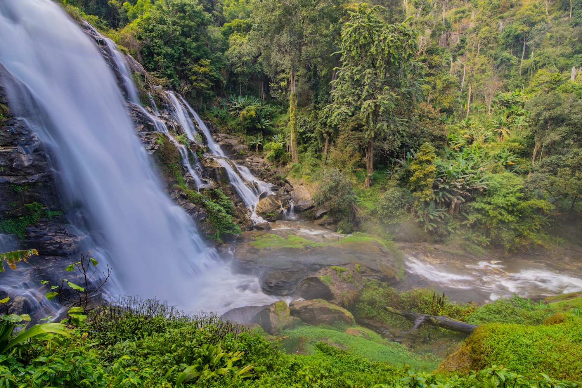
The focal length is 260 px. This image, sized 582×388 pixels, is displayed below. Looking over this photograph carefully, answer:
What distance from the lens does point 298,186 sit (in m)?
18.6

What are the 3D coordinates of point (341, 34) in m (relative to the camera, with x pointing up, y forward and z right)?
(9.67, 16.00, 3.05)

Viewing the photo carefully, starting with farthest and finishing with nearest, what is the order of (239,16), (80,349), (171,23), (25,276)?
(239,16) > (171,23) > (25,276) > (80,349)

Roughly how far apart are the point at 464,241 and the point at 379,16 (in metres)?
18.9

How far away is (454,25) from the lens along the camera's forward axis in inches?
1465

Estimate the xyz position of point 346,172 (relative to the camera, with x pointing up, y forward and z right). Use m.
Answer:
(1.45, 17.72, 3.75)

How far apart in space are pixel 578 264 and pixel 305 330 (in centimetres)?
1429

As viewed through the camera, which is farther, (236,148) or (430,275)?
(236,148)

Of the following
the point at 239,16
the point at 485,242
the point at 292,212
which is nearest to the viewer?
the point at 485,242

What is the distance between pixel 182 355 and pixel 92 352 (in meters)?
1.15

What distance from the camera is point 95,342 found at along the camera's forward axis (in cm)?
358

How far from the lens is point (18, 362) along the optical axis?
2633mm

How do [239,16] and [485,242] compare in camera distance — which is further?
[239,16]

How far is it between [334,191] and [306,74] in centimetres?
1187

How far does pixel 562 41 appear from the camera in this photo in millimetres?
30328

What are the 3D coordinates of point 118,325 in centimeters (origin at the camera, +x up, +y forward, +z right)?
(-239, 478, -314)

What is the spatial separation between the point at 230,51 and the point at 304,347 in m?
25.5

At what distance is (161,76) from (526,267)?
2493 cm

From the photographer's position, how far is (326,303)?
8.11 meters

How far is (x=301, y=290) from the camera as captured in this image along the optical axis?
360 inches

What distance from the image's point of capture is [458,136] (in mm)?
19969

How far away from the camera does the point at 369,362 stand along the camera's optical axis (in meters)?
5.07

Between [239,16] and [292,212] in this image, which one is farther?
[239,16]
